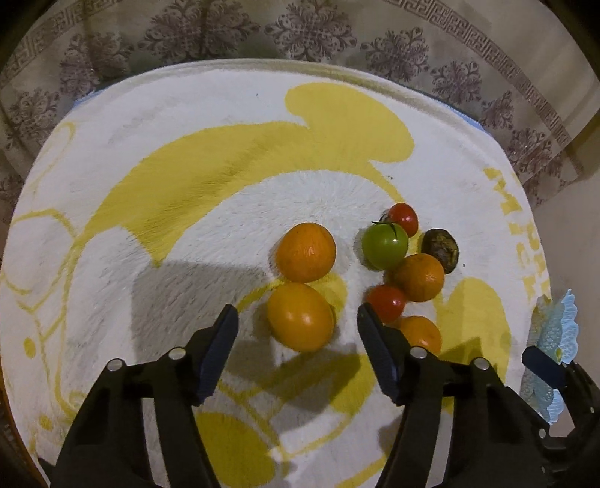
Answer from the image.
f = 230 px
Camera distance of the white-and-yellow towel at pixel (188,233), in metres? 0.145 metres
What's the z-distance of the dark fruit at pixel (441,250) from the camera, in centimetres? 16.4 centimetres
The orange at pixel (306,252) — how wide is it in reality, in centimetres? 3.8 centimetres
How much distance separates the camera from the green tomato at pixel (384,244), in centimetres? 14.8 centimetres
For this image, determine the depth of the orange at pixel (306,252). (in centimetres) 12.7 centimetres
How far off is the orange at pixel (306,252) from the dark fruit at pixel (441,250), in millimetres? 120 millimetres
